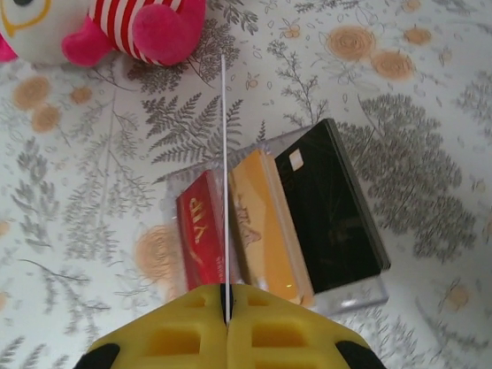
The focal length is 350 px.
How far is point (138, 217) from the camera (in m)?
0.265
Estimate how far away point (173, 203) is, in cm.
26.5
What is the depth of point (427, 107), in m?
0.266
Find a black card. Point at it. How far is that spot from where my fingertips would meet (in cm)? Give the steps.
Where the fingertips would meet: pixel (226, 303), depth ≈ 9.3 cm
Black card: pixel (344, 253), depth ≈ 17.3 cm
Ahead = object depth - fingertip depth = 17.3 - 9.3 = 8.0 cm
Right of the fingertips ≈ 6.0 cm
Down from the fingertips ≈ 0.6 cm
Straight-line distance = √(ahead² + right² + down²) = √(8.0² + 6.0² + 0.6²) = 10.0 cm
